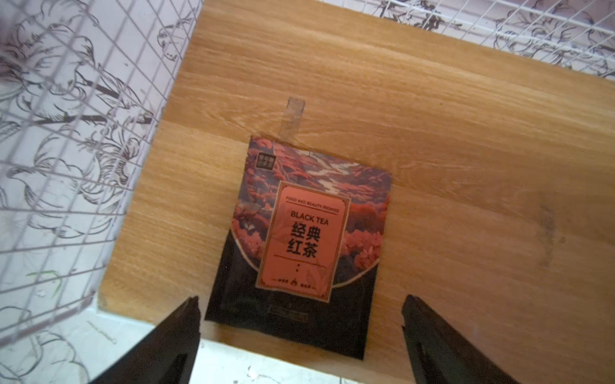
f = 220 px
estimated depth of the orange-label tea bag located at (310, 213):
111 millimeters
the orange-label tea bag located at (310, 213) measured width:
37 millimeters
